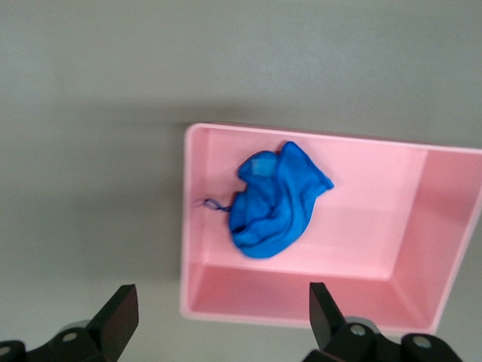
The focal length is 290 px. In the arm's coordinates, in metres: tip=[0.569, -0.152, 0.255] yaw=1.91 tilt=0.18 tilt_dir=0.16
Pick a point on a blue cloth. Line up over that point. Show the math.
Blue cloth: at (269, 215)
Spot straight below the gripper: (238, 173)
Gap right in the picture ≈ 0.043 m
Gap up in the picture ≈ -0.055 m
Picture right, in the arm's axes = (cos(yaw), sin(yaw)) = (cos(1.91), sin(1.91)) = (-0.333, 0.943)
Picture up, in the arm's axes = (-sin(yaw), cos(yaw)) = (-0.943, -0.333)
Move = gap right × picture right + gap up × picture up = 0.043 × (-0.333, 0.943) + (-0.055) × (-0.943, -0.333) = (0.038, 0.059) m
Target = tip + move = (0.569, -0.152) + (0.038, 0.059) = (0.607, -0.093) m
Length of the move = √(0.038² + 0.059²) = 0.070 m
Already lined up (within 0.02 m)? 0.070 ≥ 0.02, so no
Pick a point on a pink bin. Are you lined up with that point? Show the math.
Pink bin: at (385, 239)
Spot straight below the gripper: (238, 173)
Gap right in the picture ≈ 0.219 m
Gap up in the picture ≈ -0.106 m
Picture right, in the arm's axes = (cos(yaw), sin(yaw)) = (cos(1.91), sin(1.91)) = (-0.333, 0.943)
Picture up, in the arm's axes = (-sin(yaw), cos(yaw)) = (-0.943, -0.333)
Move = gap right × picture right + gap up × picture up = 0.219 × (-0.333, 0.943) + (-0.106) × (-0.943, -0.333) = (0.027, 0.242) m
Target = tip + move = (0.569, -0.152) + (0.027, 0.242) = (0.596, 0.090) m
Length of the move = √(0.027² + 0.242²) = 0.244 m
Lined up (within 0.02 m)? 0.244 ≥ 0.02, so no
